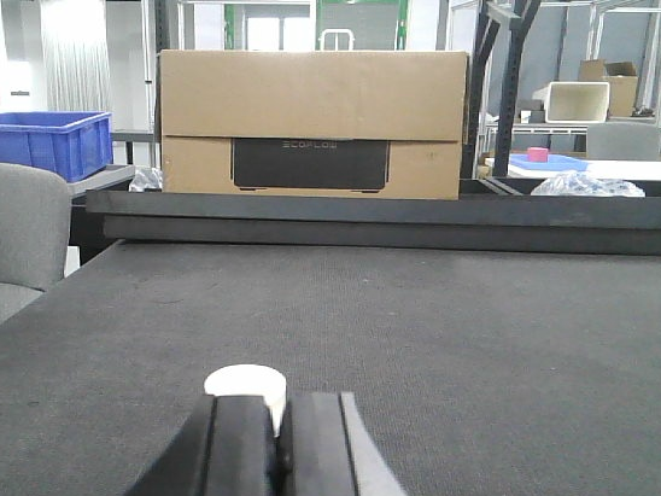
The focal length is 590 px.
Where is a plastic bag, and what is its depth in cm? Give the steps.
Position in the image: (573, 181)
Edge pixels: (543, 183), (634, 185)
Size in pixels = sqrt((634 - 543)^2 + (185 - 183)^2) = 91 px
Real size ≈ 23.6 cm
Distance from the camera = focal length * real size / size in pixels = 590 * 23.6 / 91 = 153.0 cm
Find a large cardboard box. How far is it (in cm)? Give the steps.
Position in the image: (364, 123)
Edge pixels: (162, 121), (462, 125)
Size in pixels = sqrt((462 - 162)^2 + (125 - 121)^2) = 300 px
Real size ≈ 44.5 cm
Distance from the camera = focal length * real size / size in pixels = 590 * 44.5 / 300 = 87.5 cm
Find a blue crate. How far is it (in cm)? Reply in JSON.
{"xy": [66, 144], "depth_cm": 137.8}
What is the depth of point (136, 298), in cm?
69.4
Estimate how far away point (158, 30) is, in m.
1.499
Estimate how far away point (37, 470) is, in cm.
38.6
